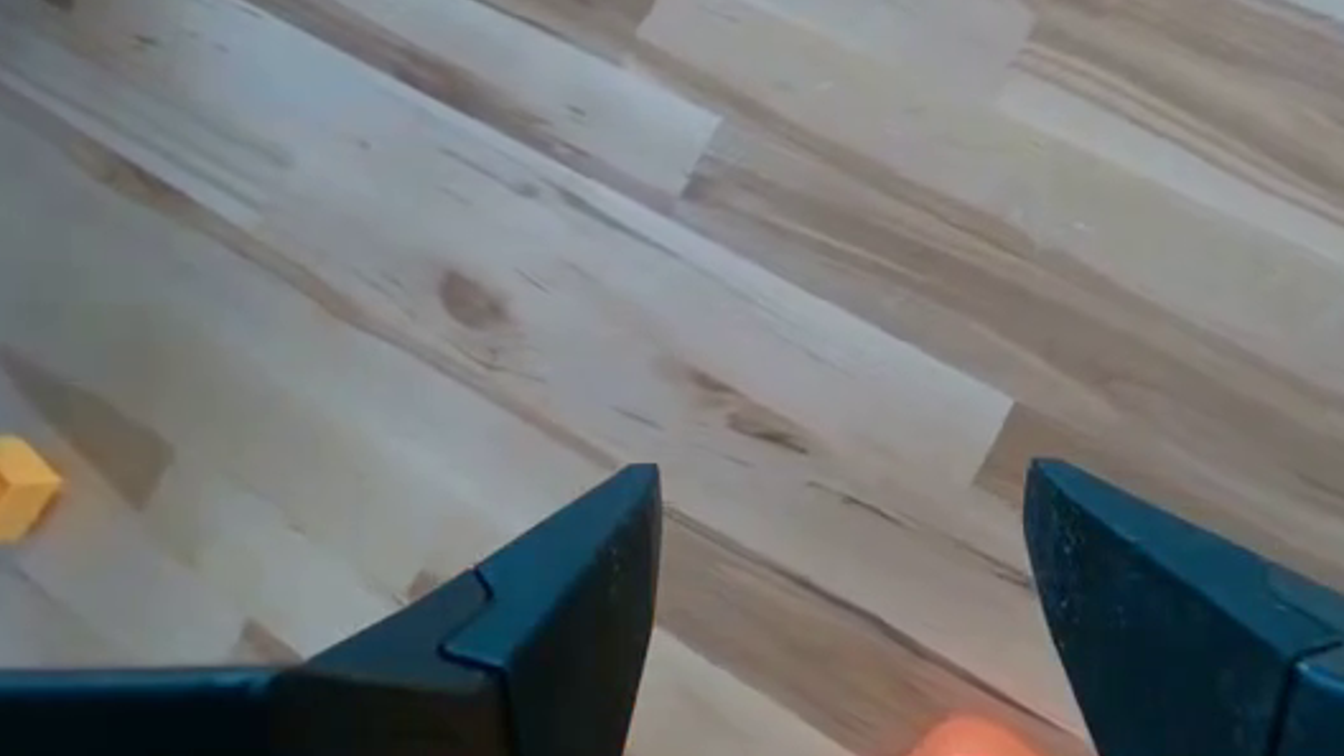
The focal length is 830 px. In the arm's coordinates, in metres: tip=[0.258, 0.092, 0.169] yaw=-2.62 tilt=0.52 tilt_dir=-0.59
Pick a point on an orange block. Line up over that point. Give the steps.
Orange block: at (3, 487)
Going straight down, the gripper lands at: (932, 460)
Offset right in the image ≈ -0.365 m
Offset up in the image ≈ -0.014 m
Image right, in the arm's axes = (cos(yaw), sin(yaw)) = (cos(-2.62), sin(-2.62)) = (-0.867, -0.498)
Image up, in the arm's axes = (-sin(yaw), cos(yaw)) = (0.498, -0.867)
Move = offset right * image right + offset up * image up = -0.365 * (-0.867, -0.498) + (-0.014) * (0.498, -0.867) = (0.309, 0.194) m
New position = tip + move = (0.258, 0.092) + (0.309, 0.194) = (0.567, 0.286) m
Distance to move = sqrt(0.309^2 + 0.194^2) = 0.365 m
Lined up before the move (within 0.02 m)? 0.365 >= 0.02, so no
